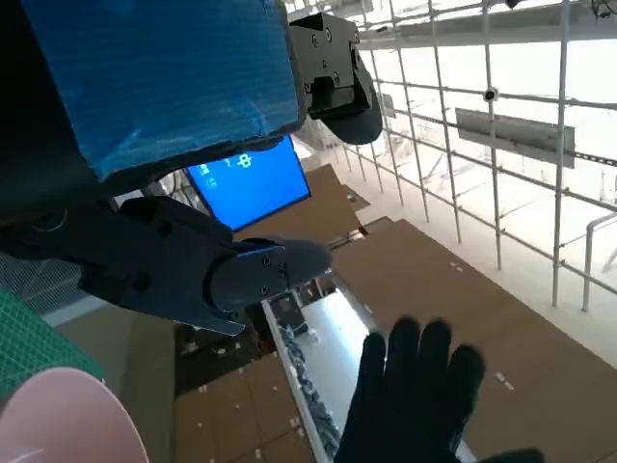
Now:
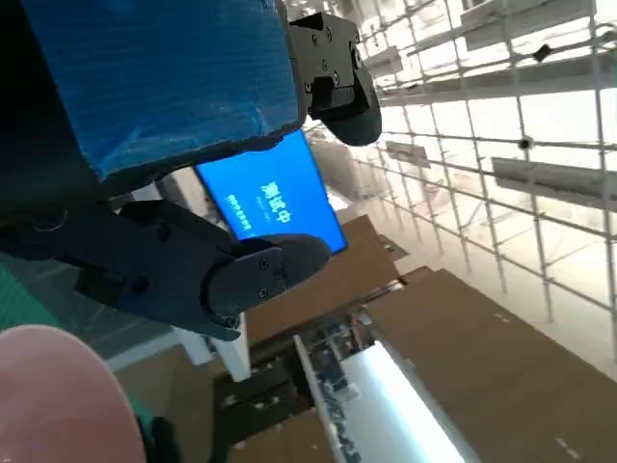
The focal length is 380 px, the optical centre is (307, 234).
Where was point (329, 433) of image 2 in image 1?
[289, 375]
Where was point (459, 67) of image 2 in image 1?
[430, 10]
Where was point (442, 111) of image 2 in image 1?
[411, 57]
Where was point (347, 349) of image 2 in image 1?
[308, 296]
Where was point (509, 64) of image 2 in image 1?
[481, 8]
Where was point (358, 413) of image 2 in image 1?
[317, 356]
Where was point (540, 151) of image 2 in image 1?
[503, 104]
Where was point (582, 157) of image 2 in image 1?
[542, 111]
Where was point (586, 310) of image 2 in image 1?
[531, 259]
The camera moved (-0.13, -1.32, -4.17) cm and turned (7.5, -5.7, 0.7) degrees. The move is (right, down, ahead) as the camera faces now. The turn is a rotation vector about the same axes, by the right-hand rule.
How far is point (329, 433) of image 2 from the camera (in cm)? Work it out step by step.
In image 1: (289, 375)
Lens distortion: small
With the camera's turn undone = (289, 375) rotated by (-7.5, 5.7, -0.7) degrees = (329, 435)
Shift in y = 435 − 433 = 2 px, too small to triangulate
Depth ≈ 269.9 cm
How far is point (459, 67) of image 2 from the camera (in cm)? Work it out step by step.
In image 1: (430, 10)
Lens distortion: small
With the camera's turn undone = (430, 10) rotated by (-7.5, 5.7, -0.7) degrees = (461, 64)
Shift in y = 64 − 67 = -3 px, too small to triangulate
Depth ≈ 329.9 cm
